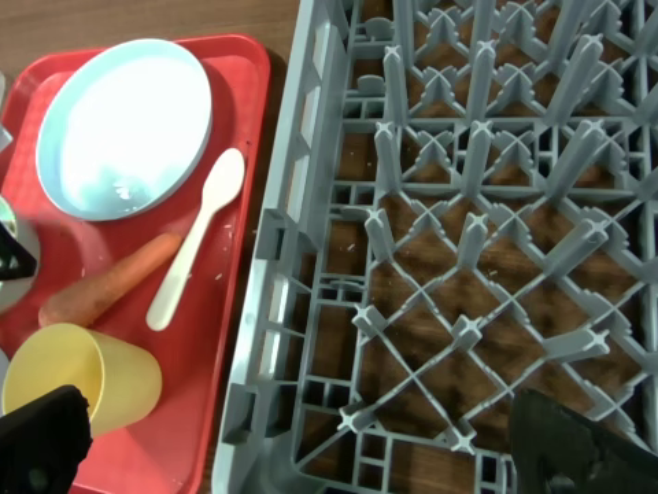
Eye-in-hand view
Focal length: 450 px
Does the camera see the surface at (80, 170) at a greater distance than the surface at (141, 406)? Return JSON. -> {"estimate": true}
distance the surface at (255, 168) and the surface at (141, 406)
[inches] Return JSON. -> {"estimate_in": 7.8}
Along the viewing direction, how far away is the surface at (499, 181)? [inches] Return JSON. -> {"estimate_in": 12.4}
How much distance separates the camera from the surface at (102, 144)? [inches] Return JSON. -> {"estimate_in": 16.1}
